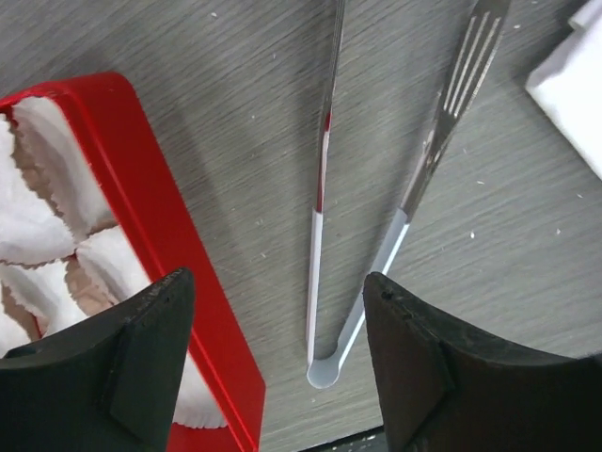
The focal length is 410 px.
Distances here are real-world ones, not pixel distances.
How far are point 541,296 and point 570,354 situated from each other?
57mm

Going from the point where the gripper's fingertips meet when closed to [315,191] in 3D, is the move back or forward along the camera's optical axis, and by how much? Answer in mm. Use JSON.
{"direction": "forward", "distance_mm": 89}

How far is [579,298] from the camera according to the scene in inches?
10.47

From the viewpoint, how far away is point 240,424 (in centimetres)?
24.1

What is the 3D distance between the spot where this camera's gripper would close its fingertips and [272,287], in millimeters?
120

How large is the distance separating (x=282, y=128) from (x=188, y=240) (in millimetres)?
83

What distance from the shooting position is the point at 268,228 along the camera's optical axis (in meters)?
0.249

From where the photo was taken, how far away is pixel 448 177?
233mm

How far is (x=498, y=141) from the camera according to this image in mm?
224

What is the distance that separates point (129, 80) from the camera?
21.3 centimetres

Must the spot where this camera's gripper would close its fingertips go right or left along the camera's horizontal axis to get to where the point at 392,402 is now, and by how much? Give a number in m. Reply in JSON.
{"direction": "right", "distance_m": 0.033}

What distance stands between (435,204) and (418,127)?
0.155 ft

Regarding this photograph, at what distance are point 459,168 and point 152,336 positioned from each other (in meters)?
0.190

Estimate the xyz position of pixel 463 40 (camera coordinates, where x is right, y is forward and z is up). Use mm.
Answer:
(80, 203, 91)

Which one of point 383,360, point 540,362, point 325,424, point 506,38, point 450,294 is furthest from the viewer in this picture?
point 325,424

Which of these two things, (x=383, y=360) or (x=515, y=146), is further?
(x=515, y=146)

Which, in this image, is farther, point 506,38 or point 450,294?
point 450,294

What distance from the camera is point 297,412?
1.039 ft

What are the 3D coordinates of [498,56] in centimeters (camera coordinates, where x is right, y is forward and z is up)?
(9.8, 20.6, 8.5)

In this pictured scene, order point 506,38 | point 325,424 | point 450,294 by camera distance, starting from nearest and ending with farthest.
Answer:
point 506,38 → point 450,294 → point 325,424

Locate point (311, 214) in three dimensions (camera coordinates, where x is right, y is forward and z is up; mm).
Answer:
(6, 244, 7)

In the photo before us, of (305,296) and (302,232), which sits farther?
(305,296)

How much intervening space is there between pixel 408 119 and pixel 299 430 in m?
0.252

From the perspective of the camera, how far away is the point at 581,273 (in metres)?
0.258

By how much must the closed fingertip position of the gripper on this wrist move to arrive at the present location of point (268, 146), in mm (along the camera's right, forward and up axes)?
(-9, 78, 63)

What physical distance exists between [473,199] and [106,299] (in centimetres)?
23.4

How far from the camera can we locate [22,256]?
0.803 feet
